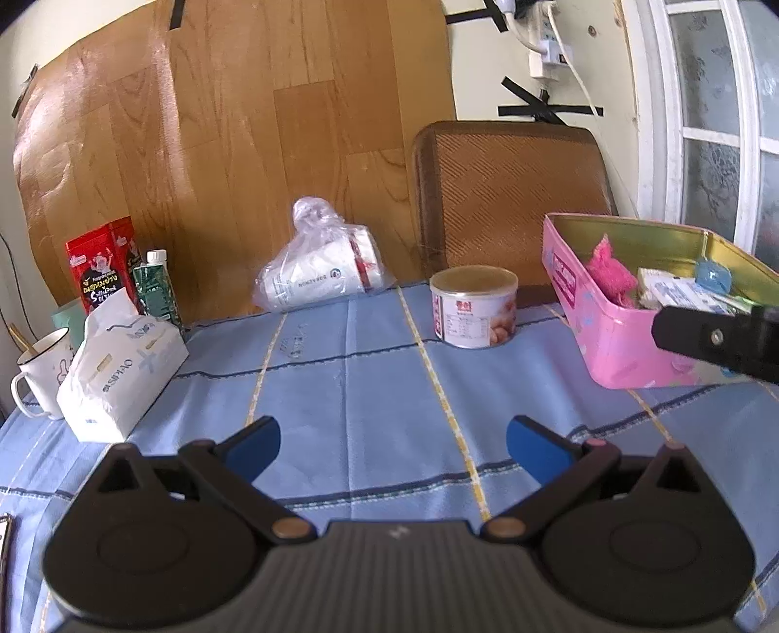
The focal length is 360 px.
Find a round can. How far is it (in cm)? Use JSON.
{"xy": [472, 307], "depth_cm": 31.2}
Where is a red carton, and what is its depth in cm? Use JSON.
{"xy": [100, 263], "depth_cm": 34.5}
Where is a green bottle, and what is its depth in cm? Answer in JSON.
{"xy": [156, 288], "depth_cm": 39.0}
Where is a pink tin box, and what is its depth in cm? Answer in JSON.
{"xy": [604, 341], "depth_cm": 24.4}
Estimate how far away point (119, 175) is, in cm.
39.7
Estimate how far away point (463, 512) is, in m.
0.184
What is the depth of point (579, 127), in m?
0.515
